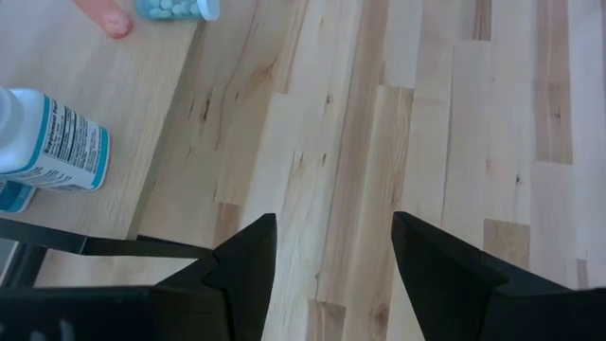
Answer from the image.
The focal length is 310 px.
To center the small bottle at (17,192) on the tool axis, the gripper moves 20.8 cm left and 2.8 cm down.
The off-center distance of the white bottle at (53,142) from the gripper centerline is 15.8 cm left.
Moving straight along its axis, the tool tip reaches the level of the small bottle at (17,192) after 9.4 cm.
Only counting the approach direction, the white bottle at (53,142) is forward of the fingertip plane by 7.5 cm.
